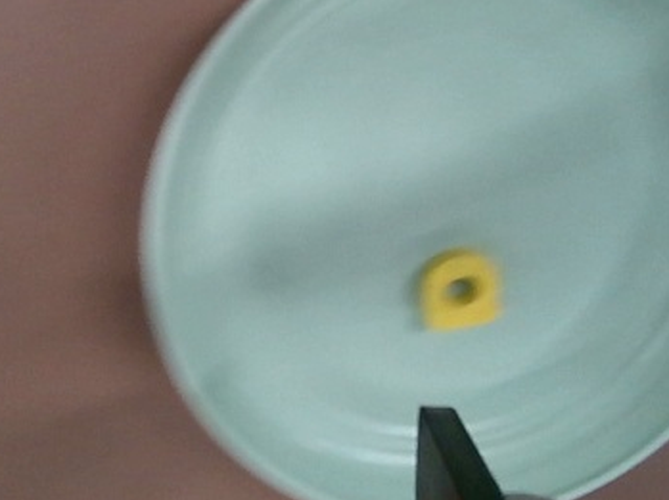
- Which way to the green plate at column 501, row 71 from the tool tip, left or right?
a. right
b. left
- a.
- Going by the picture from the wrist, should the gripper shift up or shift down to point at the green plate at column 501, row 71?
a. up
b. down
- a.
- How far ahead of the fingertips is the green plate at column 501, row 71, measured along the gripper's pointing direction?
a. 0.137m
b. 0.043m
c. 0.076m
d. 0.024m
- c.
